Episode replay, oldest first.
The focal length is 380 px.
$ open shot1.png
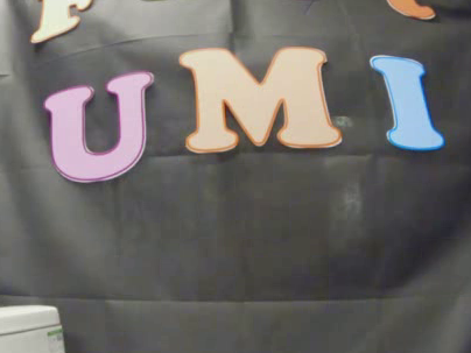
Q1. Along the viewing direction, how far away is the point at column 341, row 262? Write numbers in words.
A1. thirty inches

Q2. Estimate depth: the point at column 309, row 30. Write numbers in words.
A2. thirty-five inches

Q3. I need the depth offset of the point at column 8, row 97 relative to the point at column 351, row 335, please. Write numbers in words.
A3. nine inches

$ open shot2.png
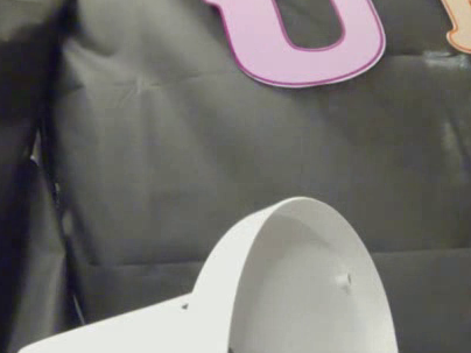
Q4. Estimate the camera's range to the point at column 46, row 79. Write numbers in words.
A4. twenty-six inches

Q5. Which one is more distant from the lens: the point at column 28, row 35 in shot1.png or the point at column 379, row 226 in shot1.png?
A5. the point at column 28, row 35 in shot1.png

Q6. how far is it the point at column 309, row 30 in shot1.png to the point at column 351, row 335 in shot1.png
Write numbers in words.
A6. thirty-three inches

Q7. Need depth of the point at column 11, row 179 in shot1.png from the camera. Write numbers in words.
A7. thirty-four inches

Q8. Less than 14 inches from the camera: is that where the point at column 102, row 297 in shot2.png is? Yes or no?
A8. no

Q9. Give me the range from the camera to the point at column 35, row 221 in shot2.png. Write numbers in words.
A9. twenty-two inches

